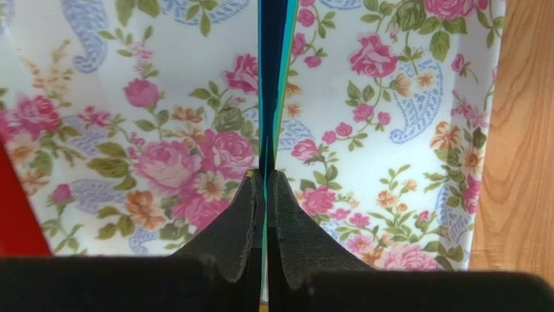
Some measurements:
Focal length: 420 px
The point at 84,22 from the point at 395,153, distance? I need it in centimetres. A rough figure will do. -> 15 centimetres
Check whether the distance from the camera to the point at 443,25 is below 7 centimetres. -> no
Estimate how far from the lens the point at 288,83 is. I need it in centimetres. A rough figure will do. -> 18 centimetres
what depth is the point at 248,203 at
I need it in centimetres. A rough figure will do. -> 11 centimetres
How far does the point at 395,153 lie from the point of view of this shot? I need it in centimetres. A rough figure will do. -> 20 centimetres
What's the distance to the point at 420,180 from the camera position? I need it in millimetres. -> 204 millimetres
